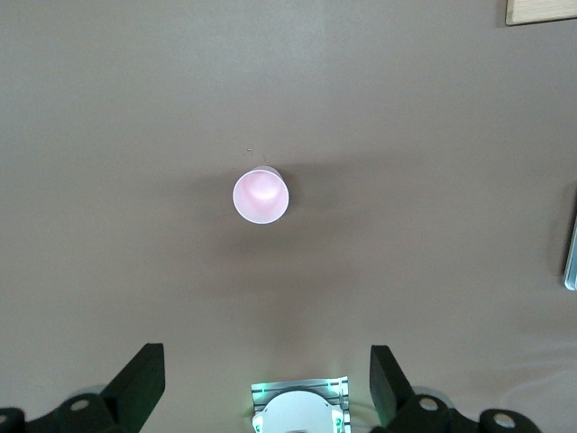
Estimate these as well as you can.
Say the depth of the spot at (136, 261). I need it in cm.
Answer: Roughly 59.2 cm.
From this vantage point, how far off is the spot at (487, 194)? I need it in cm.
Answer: Roughly 57.0 cm.
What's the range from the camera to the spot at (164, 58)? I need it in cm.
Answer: Roughly 48.9 cm.
